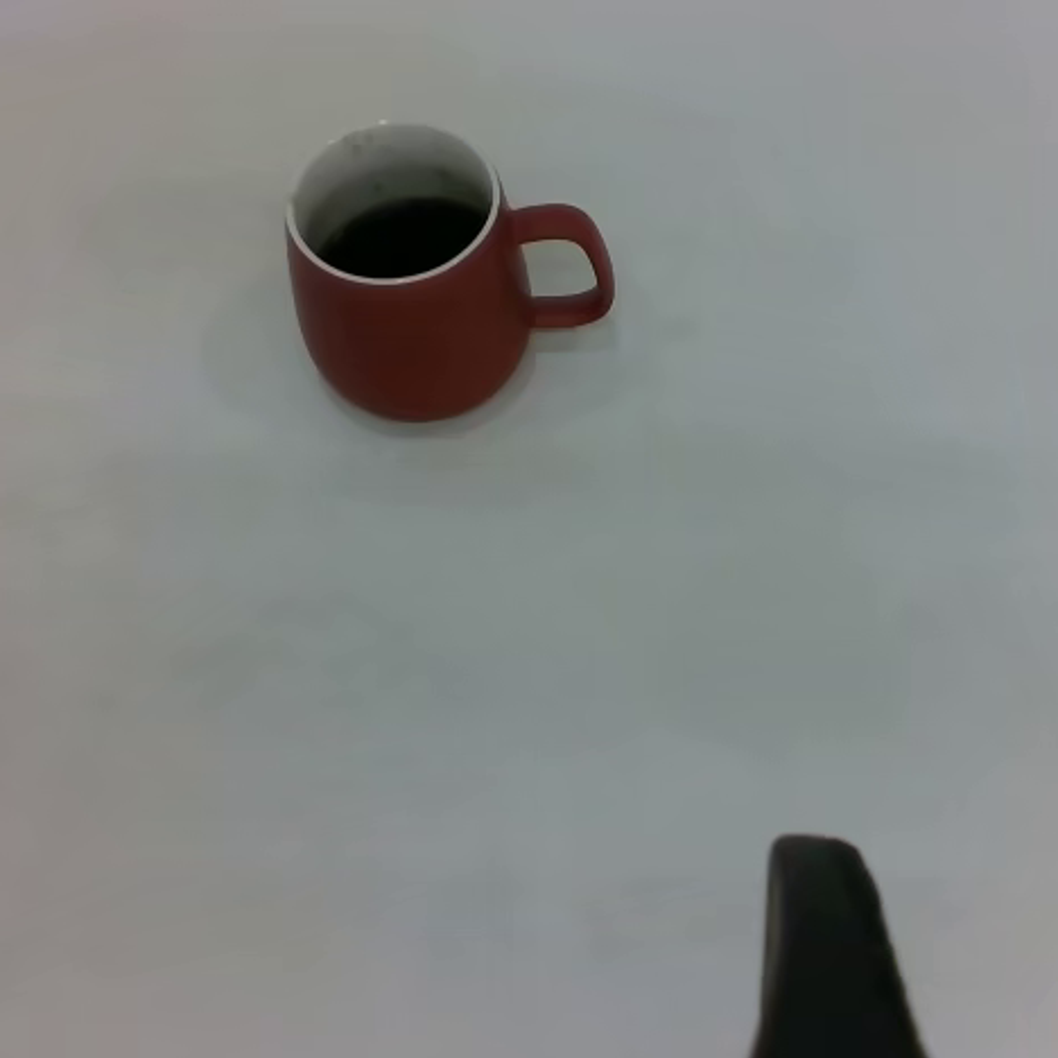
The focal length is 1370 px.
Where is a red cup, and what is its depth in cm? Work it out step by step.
Pixel: (412, 292)
Edge pixels: (342, 139), (511, 373)
Size in the image = √((511 − 342)² + (373 − 139)²) = 289 px
Physical size ≈ 11.3 cm
Distance = focal length × physical size / size in the image = 1370 × 11.3 / 289 = 53.6 cm
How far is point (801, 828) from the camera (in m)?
0.489
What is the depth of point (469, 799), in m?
0.496
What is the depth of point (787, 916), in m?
0.108
